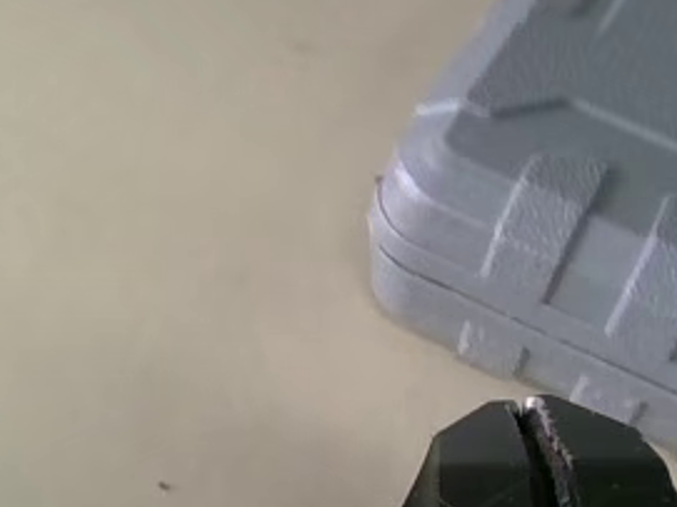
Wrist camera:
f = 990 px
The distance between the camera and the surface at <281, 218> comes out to 22.4 centimetres.
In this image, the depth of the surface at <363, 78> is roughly 25.5 centimetres.
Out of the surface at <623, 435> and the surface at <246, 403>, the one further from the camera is the surface at <246, 403>.
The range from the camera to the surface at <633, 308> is 18.0 centimetres.
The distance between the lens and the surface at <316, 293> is 21.3 centimetres.
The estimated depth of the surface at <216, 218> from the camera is 22.1 centimetres.
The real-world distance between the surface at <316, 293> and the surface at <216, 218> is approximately 2.8 centimetres.
